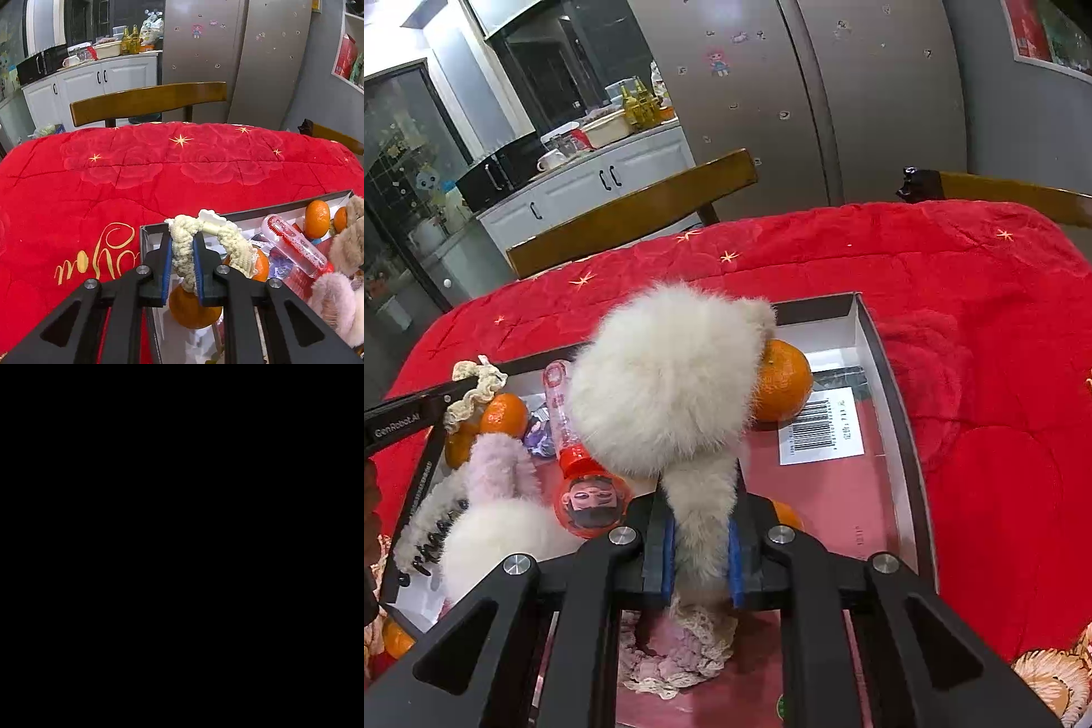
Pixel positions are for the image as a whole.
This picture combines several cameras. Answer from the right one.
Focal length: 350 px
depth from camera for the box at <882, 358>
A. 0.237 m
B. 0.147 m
B

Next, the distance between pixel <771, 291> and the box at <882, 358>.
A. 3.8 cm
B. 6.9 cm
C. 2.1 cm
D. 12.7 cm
D

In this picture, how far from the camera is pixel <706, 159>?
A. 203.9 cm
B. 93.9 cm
B

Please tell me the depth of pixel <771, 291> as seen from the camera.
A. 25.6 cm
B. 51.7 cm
A

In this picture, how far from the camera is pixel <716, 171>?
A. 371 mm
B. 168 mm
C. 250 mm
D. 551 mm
D

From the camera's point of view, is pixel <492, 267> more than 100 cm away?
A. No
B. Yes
B

